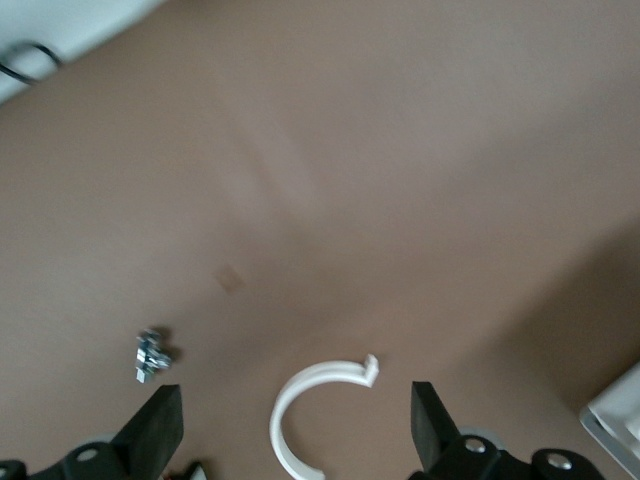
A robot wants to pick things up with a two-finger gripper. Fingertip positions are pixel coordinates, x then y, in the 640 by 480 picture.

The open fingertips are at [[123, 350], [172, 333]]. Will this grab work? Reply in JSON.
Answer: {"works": true}

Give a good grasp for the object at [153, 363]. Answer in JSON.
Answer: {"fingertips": [[132, 364], [168, 343]]}

